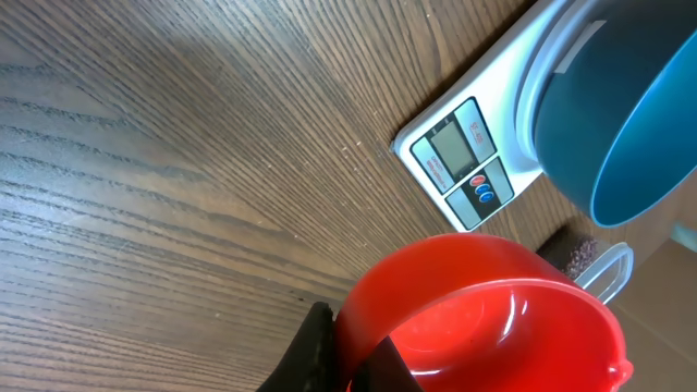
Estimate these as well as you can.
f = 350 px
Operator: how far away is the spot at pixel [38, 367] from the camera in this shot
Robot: 212 mm
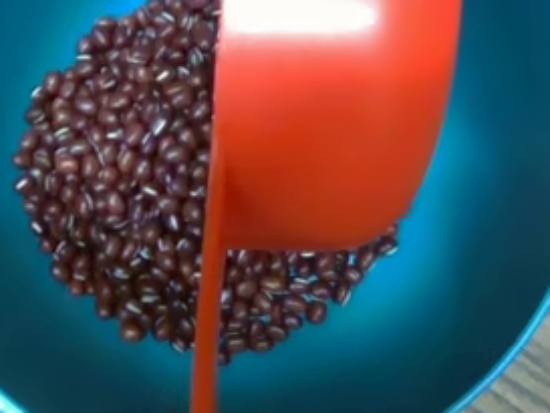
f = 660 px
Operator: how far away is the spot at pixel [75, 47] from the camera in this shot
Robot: 206 mm
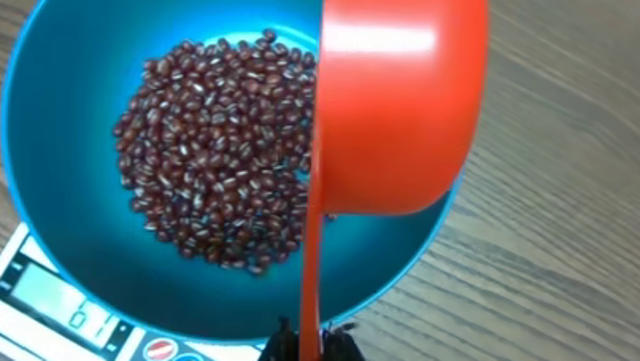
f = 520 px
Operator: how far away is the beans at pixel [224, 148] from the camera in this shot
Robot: 229 mm
